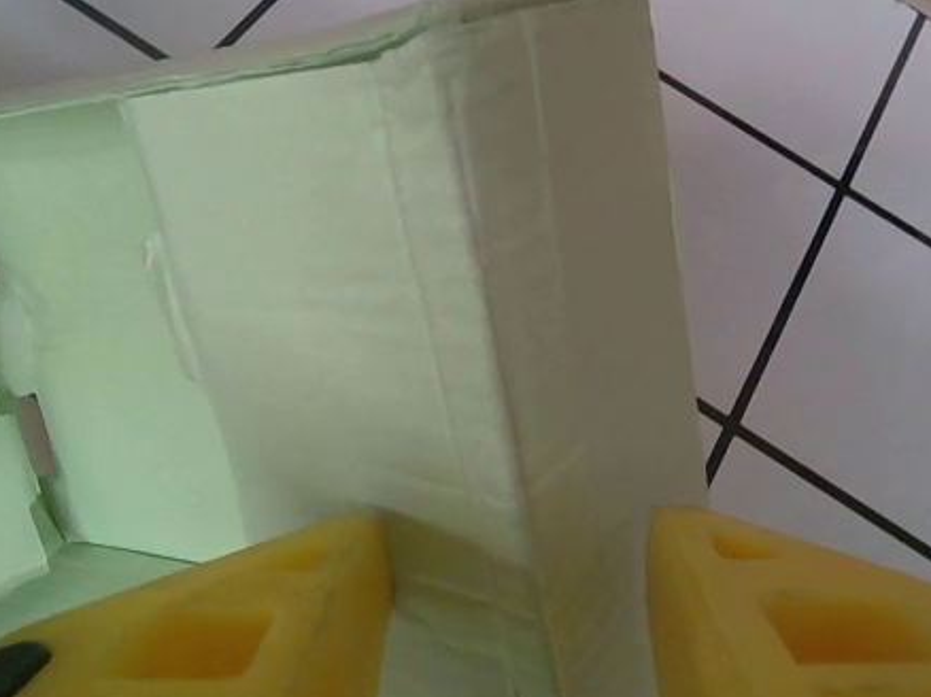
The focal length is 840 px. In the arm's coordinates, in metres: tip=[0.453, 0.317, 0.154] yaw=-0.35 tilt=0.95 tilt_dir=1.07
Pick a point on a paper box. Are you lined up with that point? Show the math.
Paper box: pixel (353, 268)
Where the gripper would land, going straight down: (515, 554)
Offset right in the image ≈ -0.021 m
Offset up in the image ≈ 0.024 m
Image right, in the arm's axes = (cos(yaw), sin(yaw)) = (cos(-0.35), sin(-0.35)) = (0.939, -0.343)
Image up, in the arm's axes = (-sin(yaw), cos(yaw)) = (0.343, 0.939)
Move = offset right · image right + offset up · image up = -0.021 · (0.939, -0.343) + 0.024 · (0.343, 0.939) = (-0.011, 0.030) m
Target = tip + move = (0.453, 0.317) + (-0.011, 0.030) = (0.442, 0.347) m
Distance to move = √((-0.011)² + 0.030²) = 0.032 m
Lined up (within 0.02 m)? 0.032 ≥ 0.02, so no
